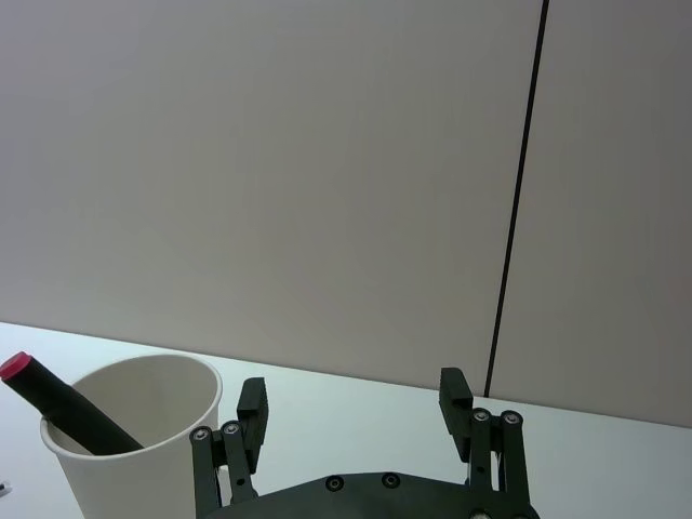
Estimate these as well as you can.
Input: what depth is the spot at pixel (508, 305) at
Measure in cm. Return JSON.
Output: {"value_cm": 37.6}
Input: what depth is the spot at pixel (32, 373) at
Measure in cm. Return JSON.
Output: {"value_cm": 20.6}
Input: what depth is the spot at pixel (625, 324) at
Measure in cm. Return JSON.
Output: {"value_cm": 35.6}
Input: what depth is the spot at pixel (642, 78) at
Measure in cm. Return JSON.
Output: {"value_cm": 28.8}
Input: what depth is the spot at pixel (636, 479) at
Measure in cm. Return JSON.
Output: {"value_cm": 30.9}
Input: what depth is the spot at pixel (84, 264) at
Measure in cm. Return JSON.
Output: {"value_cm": 47.9}
